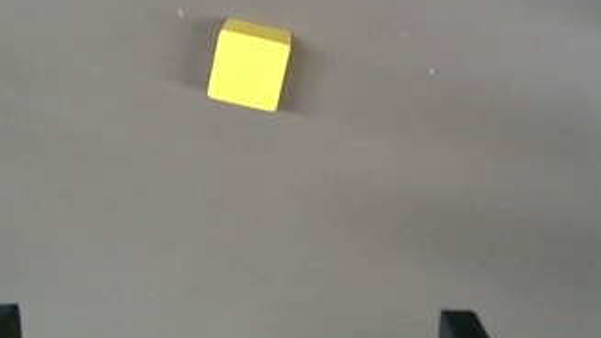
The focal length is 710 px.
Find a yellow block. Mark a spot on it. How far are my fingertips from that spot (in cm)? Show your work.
Where the fingertips would meet: at (237, 327), depth: about 16.4 cm
Yellow block: at (252, 52), depth: about 48.9 cm
Ahead = object depth - fingertip depth = 48.9 - 16.4 = 32.5 cm
Right of the fingertips: about -1.1 cm
Down from the fingertips: about -7.1 cm
Total distance = sqrt(ahead^2 + right^2 + down^2) = sqrt(32.5^2 + (-1.1)^2 + (-7.1)^2) = 33.3 cm
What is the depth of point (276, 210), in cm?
56.7
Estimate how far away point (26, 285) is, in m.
0.596
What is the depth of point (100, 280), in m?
0.591
